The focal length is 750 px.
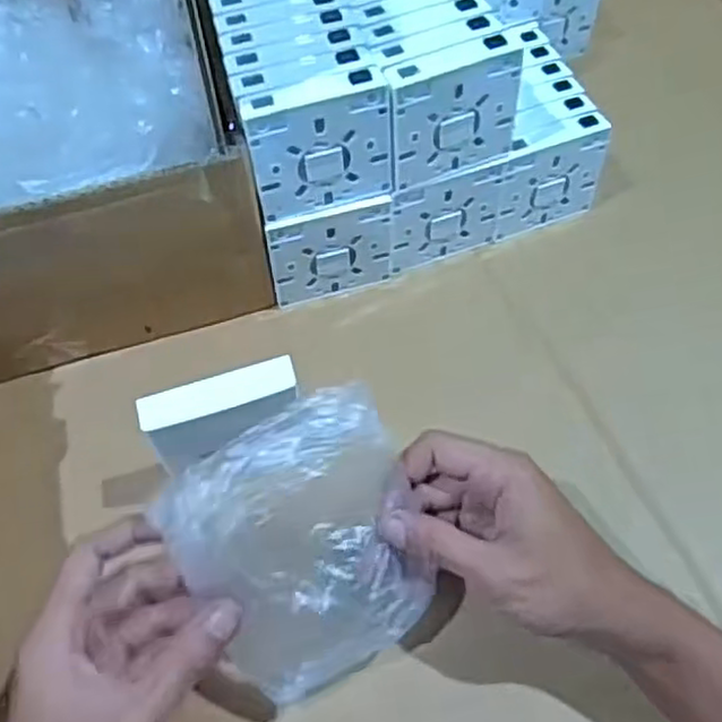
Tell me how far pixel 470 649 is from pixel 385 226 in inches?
10.50

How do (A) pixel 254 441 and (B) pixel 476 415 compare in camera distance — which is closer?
(A) pixel 254 441

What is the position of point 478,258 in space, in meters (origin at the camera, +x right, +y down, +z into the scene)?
(0.090, -0.080, 0.574)

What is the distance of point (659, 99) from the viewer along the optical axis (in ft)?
2.176

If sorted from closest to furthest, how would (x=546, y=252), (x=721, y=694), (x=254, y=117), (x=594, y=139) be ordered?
(x=721, y=694), (x=254, y=117), (x=594, y=139), (x=546, y=252)

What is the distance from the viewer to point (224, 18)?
0.457 metres

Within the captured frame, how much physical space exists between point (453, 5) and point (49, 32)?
30.9 cm

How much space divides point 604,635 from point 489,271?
0.931 feet

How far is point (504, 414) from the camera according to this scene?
0.503 meters

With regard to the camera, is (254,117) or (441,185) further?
(441,185)

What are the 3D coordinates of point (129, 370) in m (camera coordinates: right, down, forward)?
(-0.158, 0.005, 0.516)

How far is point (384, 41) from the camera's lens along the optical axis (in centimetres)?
44.0

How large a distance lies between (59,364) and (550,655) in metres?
0.361

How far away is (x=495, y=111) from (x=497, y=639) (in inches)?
12.28

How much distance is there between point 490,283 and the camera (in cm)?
55.7

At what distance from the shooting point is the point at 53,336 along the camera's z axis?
1.666ft

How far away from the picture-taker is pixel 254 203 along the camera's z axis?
0.458m

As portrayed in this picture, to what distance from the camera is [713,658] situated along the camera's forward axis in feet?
1.143

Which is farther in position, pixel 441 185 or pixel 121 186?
pixel 441 185

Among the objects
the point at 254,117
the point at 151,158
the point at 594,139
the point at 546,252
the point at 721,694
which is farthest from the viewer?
the point at 546,252

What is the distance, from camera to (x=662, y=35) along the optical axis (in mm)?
715

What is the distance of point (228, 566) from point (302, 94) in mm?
255

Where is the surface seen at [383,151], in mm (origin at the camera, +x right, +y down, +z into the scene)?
(14, -132, 458)
